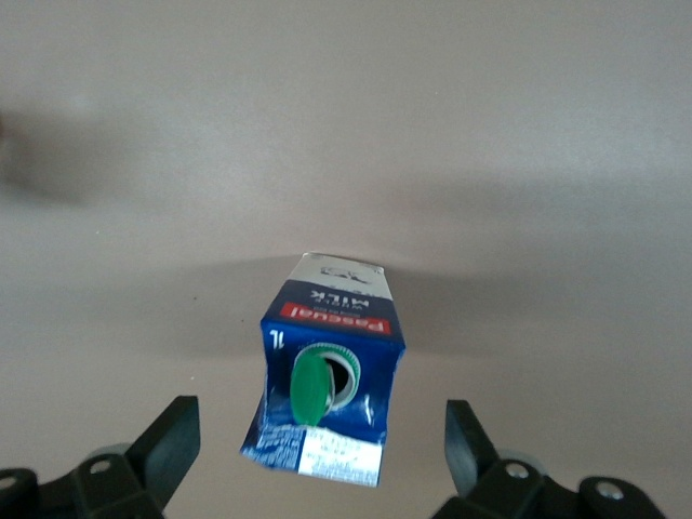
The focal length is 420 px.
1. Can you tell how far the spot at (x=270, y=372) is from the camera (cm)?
20.1 centimetres
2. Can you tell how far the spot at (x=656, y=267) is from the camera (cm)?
38.7 centimetres
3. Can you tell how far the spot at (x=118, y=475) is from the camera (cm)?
10.0 centimetres
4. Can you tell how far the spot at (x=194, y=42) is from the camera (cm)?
34.6 centimetres
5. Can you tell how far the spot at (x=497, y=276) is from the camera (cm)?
38.9 centimetres
